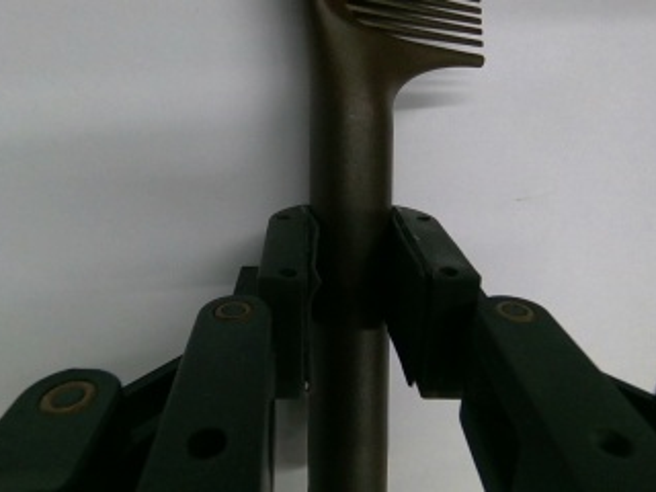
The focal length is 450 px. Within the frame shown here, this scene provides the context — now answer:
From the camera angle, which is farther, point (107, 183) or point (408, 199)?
point (408, 199)

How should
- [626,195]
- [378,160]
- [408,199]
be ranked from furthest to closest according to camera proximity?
[626,195] → [408,199] → [378,160]

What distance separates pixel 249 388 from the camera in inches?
2.10

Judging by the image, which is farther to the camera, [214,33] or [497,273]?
[497,273]

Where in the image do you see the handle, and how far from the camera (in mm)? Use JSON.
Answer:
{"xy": [351, 206], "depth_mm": 87}

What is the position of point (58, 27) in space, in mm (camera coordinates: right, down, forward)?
(-58, -47, 93)

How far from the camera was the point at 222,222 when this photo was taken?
4.34 inches

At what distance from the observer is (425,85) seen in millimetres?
124

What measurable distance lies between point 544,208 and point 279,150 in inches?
3.46

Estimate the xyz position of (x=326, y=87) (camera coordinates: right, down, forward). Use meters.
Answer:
(0.000, -0.031, 0.086)

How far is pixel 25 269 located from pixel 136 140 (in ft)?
0.123

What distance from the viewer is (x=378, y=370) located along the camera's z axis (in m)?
0.094

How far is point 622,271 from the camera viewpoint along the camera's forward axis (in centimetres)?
15.9

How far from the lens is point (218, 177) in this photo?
108mm

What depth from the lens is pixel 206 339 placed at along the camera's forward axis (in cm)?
6.2

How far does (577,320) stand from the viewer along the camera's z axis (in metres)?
0.154

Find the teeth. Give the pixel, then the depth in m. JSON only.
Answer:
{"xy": [415, 23], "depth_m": 0.102}

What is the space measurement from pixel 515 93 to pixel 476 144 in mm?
20

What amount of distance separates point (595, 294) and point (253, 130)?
0.129m
